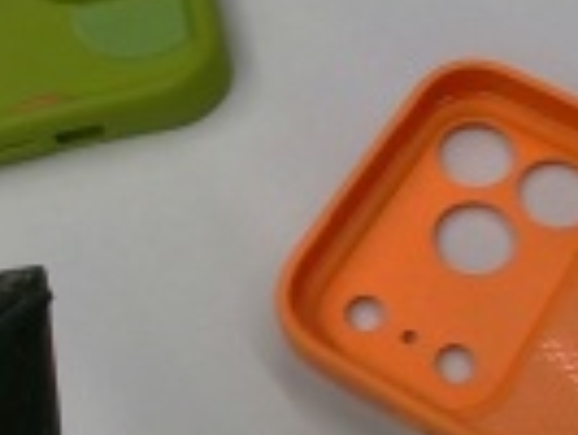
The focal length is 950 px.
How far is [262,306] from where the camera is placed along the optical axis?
19.2 centimetres

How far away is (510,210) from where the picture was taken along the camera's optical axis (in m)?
0.19

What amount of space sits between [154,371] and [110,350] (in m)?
0.01

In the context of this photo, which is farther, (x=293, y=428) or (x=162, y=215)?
(x=162, y=215)

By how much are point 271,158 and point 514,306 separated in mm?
63

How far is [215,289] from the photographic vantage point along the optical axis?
0.20 m

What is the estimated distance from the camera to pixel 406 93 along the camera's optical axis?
0.698 ft

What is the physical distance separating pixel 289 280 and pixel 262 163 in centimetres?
3.4

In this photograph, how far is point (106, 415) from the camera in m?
0.19

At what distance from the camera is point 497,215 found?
193 millimetres

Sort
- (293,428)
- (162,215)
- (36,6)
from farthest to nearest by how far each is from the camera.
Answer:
1. (36,6)
2. (162,215)
3. (293,428)

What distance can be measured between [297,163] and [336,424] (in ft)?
0.20

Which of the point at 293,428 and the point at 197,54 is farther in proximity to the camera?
the point at 197,54

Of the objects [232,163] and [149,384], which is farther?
[232,163]

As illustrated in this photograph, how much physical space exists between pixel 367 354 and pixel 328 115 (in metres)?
0.06

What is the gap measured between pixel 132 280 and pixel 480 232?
0.236 ft

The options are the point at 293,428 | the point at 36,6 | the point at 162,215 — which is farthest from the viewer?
the point at 36,6

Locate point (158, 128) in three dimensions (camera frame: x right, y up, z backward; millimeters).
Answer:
(-28, 20, -216)

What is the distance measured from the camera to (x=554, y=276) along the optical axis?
7.22 inches

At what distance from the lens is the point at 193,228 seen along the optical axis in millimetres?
204

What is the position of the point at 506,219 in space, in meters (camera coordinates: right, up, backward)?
(0.045, 0.000, -0.192)

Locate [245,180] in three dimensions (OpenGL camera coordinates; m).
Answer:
(-0.009, 0.008, -0.208)

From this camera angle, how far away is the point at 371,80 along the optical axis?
216mm
